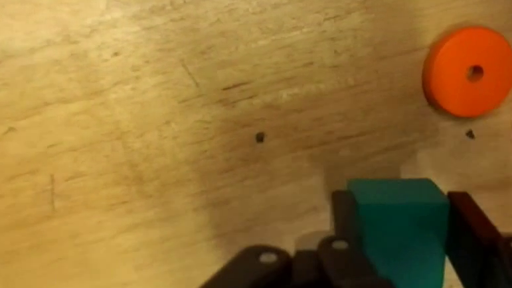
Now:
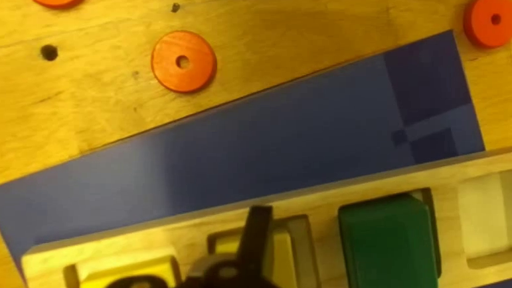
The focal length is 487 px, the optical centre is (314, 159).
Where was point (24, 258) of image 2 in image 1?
out of view
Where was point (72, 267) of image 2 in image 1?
out of view
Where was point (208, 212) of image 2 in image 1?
out of view
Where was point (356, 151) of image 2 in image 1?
out of view
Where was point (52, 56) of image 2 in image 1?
out of view
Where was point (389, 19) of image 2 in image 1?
out of view
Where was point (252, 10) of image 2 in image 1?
out of view
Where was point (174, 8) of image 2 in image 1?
out of view
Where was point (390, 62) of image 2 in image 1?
out of view
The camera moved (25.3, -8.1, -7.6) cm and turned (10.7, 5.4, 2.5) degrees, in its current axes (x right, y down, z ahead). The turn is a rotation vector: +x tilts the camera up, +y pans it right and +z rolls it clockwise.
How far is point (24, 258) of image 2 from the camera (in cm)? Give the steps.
Same point in image 1: out of view, so can't triangulate
Estimated depth ≈ 16.8 cm
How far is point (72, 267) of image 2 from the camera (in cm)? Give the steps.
Same point in image 1: out of view, so can't triangulate
Estimated depth ≈ 17.5 cm
